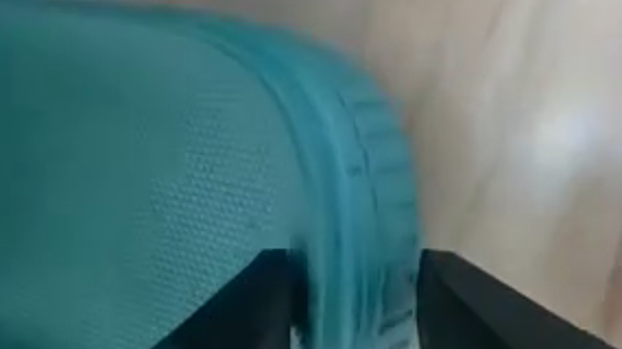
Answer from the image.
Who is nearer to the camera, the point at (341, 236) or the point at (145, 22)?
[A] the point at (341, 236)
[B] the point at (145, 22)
A

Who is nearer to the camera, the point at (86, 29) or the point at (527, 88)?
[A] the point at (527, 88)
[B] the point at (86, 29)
A

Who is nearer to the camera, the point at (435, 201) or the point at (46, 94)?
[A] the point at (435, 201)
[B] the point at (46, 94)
A

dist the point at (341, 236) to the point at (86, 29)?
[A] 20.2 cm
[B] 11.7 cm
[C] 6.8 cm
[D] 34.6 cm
C

